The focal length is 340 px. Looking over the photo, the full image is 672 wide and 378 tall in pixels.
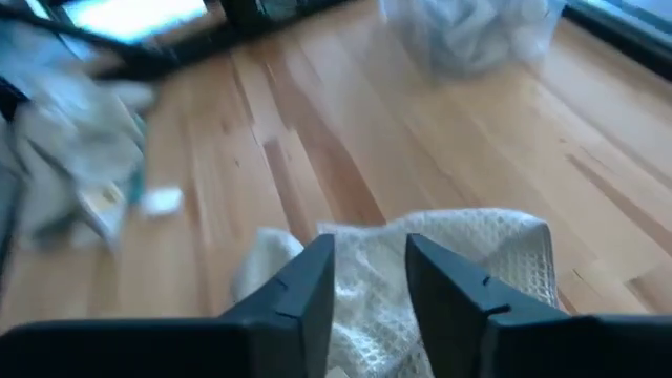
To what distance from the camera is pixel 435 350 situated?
81mm

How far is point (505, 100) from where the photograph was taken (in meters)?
0.371

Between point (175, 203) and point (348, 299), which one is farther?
point (175, 203)

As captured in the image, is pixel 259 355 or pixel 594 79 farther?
pixel 594 79

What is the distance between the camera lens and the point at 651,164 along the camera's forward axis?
0.975 feet

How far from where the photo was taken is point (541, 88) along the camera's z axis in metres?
0.371

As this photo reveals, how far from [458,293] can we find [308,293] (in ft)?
0.098

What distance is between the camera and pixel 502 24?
363 millimetres

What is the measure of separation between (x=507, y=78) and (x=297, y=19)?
33.8 centimetres

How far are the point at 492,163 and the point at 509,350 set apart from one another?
0.308 m

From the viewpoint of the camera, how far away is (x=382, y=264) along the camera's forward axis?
0.258m

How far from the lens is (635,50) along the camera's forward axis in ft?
1.194

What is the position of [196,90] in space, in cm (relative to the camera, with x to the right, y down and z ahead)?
(-21.5, -14.7, 49.7)

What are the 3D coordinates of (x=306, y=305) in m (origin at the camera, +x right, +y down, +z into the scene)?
(-0.007, 0.021, 0.062)

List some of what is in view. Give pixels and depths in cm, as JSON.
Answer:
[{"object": "cloth", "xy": [502, 244], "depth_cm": 25.1}]

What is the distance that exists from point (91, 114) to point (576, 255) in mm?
545

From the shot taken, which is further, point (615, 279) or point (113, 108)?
point (113, 108)

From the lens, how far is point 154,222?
374mm
